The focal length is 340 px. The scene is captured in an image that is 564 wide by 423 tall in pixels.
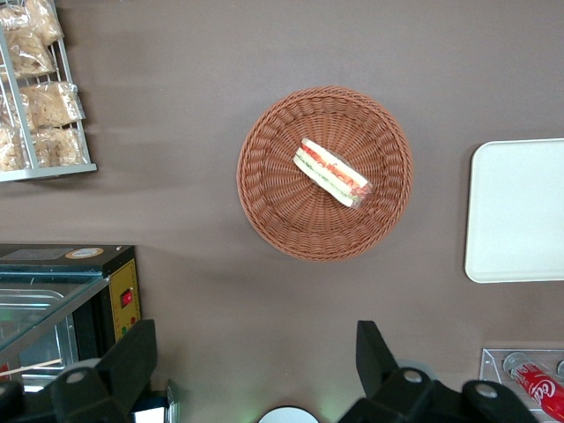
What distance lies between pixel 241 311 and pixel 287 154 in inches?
12.74

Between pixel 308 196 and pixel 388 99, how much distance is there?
0.219 m

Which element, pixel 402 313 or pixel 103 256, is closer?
pixel 103 256

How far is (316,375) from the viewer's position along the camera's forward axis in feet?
2.323

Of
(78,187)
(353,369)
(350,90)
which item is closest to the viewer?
(350,90)

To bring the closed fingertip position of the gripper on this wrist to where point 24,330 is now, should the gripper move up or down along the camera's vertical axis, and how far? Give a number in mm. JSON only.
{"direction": "down", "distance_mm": 81}

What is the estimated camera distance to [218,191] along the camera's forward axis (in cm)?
64.0

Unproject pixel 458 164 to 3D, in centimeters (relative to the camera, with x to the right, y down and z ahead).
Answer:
(31.5, -9.4, 61.5)

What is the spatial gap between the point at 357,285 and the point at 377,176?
0.214 m

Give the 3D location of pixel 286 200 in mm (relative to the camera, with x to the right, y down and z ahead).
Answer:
(4, -29, 630)

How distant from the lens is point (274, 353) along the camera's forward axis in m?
0.701

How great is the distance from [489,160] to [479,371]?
42.6 cm

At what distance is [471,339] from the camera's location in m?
0.681

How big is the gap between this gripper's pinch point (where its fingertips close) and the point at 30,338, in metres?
0.381

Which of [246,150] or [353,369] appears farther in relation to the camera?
[353,369]

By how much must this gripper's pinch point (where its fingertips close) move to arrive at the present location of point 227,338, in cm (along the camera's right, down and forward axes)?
(-10.4, 19.9, 53.5)

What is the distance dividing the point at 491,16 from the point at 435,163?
9.96 inches

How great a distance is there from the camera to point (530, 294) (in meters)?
0.659

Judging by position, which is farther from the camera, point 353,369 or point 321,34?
point 353,369

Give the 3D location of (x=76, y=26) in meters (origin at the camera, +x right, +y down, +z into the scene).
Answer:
(-0.362, -0.329, 0.591)

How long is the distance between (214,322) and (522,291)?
23.91 inches

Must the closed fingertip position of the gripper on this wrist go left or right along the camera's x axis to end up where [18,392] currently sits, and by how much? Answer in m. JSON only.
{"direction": "left", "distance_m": 0.066}

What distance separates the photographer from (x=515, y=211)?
627 millimetres

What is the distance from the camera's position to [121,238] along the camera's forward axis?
66.4cm

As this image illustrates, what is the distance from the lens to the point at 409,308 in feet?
2.208

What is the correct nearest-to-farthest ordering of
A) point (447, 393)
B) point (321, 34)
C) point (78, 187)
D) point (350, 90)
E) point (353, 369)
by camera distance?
point (447, 393), point (350, 90), point (321, 34), point (78, 187), point (353, 369)

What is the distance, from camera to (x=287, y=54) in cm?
58.9
